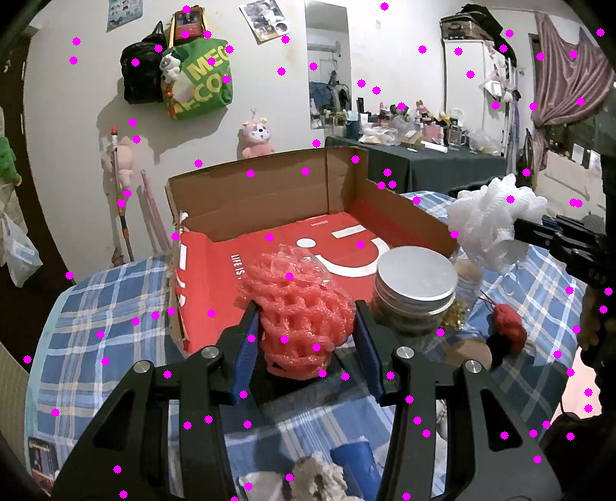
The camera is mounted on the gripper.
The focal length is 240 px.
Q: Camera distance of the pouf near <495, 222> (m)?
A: About 0.147 metres.
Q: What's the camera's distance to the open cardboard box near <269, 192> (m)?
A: About 0.409 metres.
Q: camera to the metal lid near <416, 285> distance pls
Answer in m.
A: About 0.131 metres.
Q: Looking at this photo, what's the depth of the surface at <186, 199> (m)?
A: About 0.350 metres.
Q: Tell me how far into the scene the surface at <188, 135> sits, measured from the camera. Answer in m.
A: About 1.004 metres.
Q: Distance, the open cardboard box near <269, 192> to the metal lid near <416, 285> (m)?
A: About 0.329 metres.
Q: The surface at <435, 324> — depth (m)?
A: About 0.138 metres.
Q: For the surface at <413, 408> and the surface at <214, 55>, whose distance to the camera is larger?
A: The surface at <214, 55>.
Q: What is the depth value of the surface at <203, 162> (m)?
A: About 1.109 metres.
